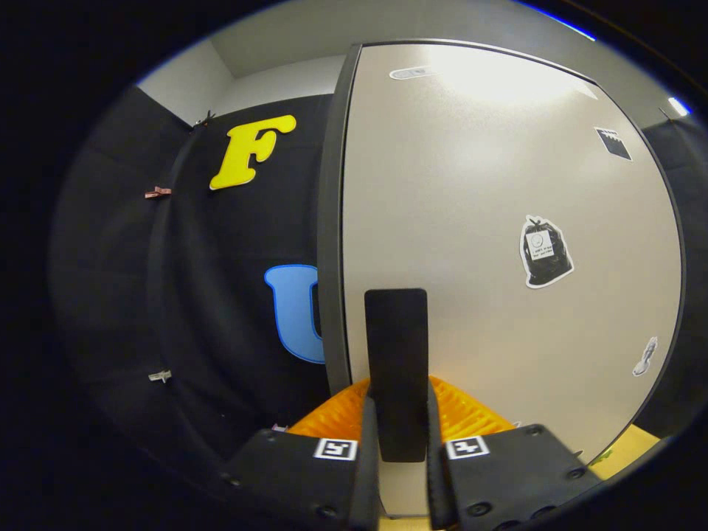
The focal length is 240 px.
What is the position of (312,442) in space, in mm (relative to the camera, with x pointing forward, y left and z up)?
(65, 20, -72)

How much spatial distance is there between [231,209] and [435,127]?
2.033 feet

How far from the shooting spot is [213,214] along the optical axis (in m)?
0.610

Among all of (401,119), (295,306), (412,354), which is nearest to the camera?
(412,354)

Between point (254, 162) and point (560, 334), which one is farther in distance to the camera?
point (254, 162)

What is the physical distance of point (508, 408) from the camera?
0.428 ft

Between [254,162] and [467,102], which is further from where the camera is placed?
[254,162]

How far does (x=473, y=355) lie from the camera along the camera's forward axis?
13.7 cm

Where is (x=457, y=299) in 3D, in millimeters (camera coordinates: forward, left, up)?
(140, -64, -24)

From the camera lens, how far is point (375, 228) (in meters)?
0.149

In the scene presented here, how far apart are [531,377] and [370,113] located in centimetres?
26.9

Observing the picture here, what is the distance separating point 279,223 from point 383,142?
1.590 ft

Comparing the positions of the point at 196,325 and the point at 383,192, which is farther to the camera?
the point at 196,325

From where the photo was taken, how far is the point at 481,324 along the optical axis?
0.450 feet

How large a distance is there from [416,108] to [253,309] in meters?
0.568

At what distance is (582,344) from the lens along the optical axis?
12.3 cm

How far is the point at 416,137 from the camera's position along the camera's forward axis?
0.489 ft

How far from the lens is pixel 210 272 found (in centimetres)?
57.4

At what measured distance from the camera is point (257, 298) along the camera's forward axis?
0.562 m

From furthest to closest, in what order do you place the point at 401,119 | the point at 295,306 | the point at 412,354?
the point at 295,306
the point at 401,119
the point at 412,354

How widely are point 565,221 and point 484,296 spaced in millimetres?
100

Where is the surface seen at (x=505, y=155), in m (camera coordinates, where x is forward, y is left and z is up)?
(0.139, -0.109, 0.100)

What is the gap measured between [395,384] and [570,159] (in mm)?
251
